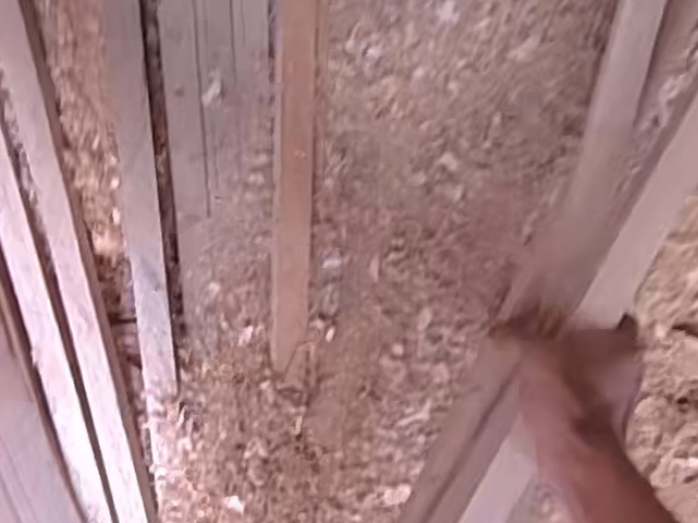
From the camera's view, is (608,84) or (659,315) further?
(659,315)

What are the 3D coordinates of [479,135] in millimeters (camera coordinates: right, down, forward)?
(92, -91, 599)

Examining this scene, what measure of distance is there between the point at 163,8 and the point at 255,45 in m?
0.068

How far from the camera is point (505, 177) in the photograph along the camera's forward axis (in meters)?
0.596

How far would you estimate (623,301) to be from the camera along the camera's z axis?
1.699 feet

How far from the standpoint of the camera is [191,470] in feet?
2.011

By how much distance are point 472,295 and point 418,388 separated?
0.083 meters

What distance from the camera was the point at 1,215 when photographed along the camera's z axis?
1.816ft

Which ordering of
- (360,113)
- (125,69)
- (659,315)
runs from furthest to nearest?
(659,315) > (360,113) > (125,69)

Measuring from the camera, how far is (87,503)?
608 mm

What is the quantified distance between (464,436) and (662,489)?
0.244m

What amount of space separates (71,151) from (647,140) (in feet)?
1.282

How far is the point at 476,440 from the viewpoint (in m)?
0.542

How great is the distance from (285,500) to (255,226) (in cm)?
22.6

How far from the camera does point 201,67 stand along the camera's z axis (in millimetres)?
552

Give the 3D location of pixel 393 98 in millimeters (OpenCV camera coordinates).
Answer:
(30, -117, 583)

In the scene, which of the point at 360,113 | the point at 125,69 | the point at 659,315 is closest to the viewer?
the point at 125,69

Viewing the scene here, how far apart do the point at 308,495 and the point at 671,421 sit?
0.960 ft

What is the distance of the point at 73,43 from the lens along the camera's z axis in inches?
21.01

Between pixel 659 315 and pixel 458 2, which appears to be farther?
pixel 659 315

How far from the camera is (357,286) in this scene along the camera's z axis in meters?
0.613

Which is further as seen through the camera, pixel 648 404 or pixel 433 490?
pixel 648 404

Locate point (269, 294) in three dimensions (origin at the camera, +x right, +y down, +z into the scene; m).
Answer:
(-0.061, 0.025, 0.604)
